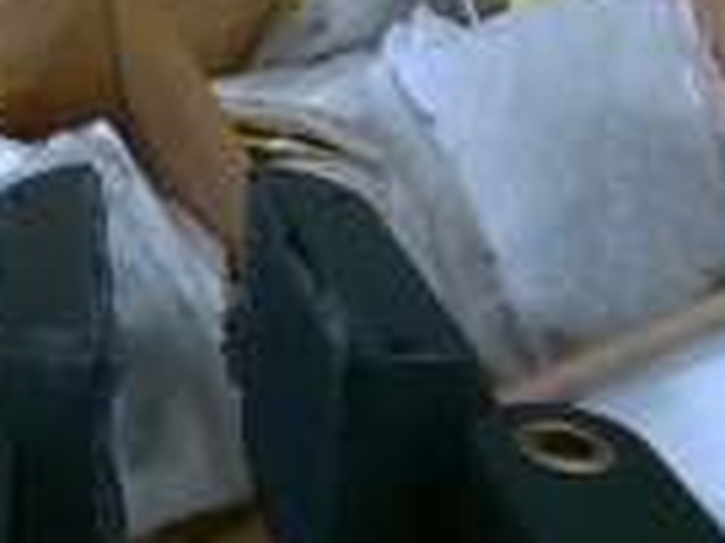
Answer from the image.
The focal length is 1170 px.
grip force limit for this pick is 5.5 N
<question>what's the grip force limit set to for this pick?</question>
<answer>5.5 N</answer>
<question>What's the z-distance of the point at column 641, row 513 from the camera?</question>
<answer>Approx. 6.9 centimeters.</answer>
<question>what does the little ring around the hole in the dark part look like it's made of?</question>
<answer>brass-coloured metal</answer>
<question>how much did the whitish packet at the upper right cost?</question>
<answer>there's no way to tell its price from the photo.</answer>
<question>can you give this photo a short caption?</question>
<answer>dark gripper fingers reach in among some crinkled whitish packets and brown surfaces.</answer>
